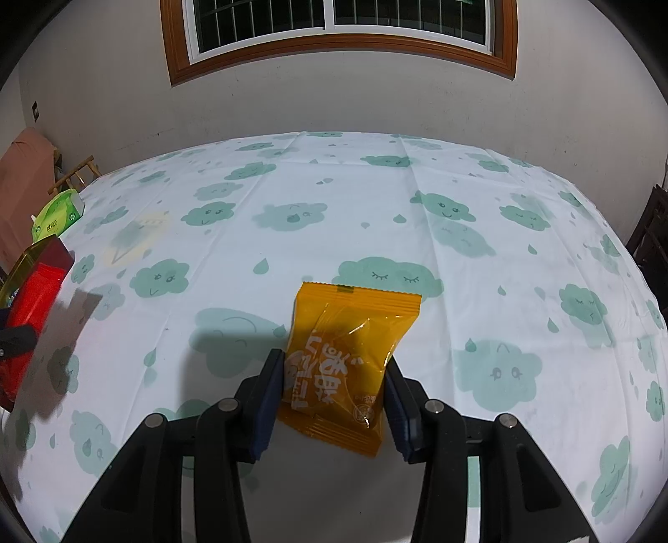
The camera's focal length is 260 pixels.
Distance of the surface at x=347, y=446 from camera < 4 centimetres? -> no
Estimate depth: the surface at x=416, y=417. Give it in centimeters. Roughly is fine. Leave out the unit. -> 7
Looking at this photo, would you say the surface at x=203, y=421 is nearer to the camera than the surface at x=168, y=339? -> yes
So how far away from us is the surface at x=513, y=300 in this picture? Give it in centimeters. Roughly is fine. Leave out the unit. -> 15
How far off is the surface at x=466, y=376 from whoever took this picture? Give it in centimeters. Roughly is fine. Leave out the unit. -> 12
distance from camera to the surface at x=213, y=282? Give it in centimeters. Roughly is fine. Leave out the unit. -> 17
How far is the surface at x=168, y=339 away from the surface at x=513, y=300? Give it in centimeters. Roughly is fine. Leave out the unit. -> 24
